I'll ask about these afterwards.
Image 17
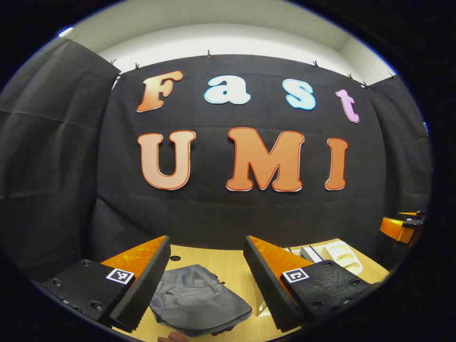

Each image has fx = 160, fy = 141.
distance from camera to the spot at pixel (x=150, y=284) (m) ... 0.064
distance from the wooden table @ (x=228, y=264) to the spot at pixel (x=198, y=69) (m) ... 1.236
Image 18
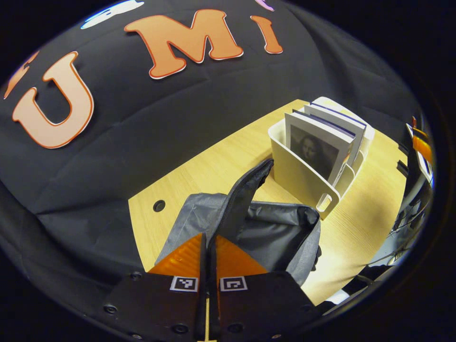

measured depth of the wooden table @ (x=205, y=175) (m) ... 0.590
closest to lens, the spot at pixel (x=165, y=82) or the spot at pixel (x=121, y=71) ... spot at pixel (x=121, y=71)
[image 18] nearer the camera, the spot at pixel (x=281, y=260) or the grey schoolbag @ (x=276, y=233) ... spot at pixel (x=281, y=260)
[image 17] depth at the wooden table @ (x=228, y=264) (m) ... 0.612
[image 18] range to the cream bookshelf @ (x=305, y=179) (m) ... 0.334
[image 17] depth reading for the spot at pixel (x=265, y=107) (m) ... 0.736
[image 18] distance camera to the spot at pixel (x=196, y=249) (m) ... 0.103
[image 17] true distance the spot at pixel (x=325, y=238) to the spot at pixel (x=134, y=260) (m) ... 1.092
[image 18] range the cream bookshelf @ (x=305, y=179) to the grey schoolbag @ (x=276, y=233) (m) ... 0.168
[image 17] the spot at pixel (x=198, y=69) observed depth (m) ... 0.727
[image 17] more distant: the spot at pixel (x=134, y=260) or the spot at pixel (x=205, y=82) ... spot at pixel (x=205, y=82)
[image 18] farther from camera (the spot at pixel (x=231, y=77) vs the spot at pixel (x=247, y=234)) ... spot at pixel (x=231, y=77)
